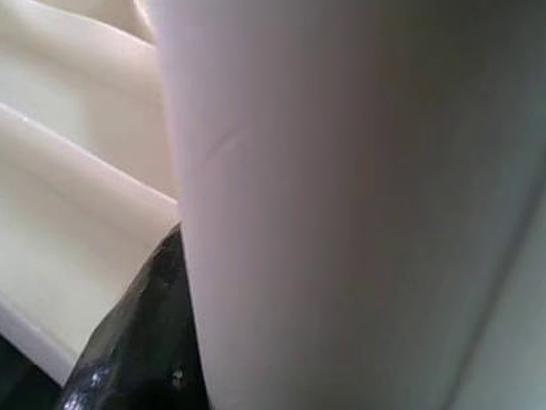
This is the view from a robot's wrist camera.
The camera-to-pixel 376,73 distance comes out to 4 cm.
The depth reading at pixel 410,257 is 5 cm.
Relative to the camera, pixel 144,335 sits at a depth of 6 cm.
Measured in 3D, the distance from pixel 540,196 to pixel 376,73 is 2 cm.
